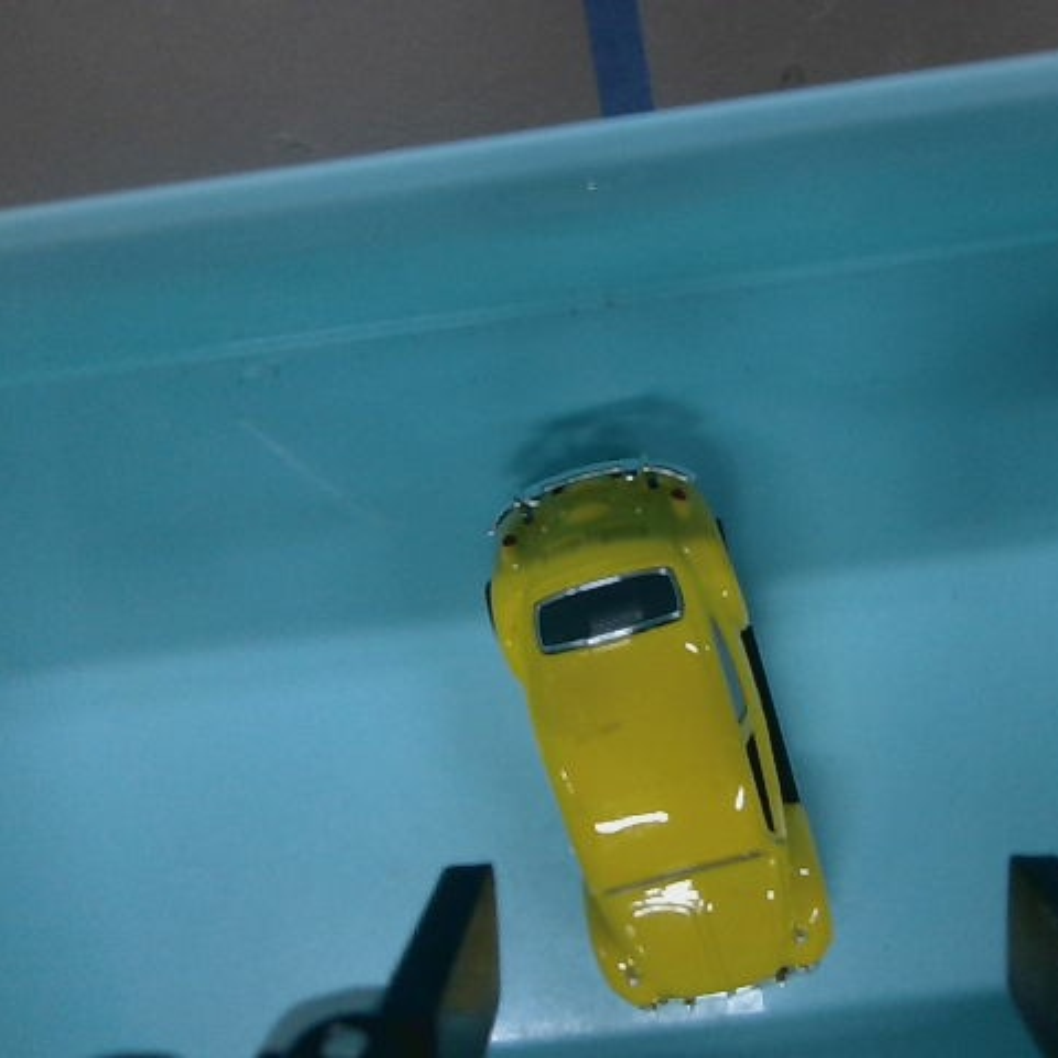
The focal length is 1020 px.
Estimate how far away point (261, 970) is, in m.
0.223
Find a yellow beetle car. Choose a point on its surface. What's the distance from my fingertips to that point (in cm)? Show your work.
Where the fingertips would meet: pixel (750, 905), depth ~ 16.0 cm
Yellow beetle car: pixel (649, 759), depth ~ 17.9 cm
Forward = object depth - fingertip depth = 17.9 - 16.0 = 1.9 cm
Right of the fingertips ~ -1.6 cm
Down from the fingertips ~ -1.8 cm
Straight-line distance = sqrt(forward**2 + right**2 + down**2) = sqrt(1.9**2 + (-1.6)**2 + (-1.8)**2) = 3.1 cm
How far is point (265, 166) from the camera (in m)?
0.196
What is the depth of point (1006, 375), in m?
0.199
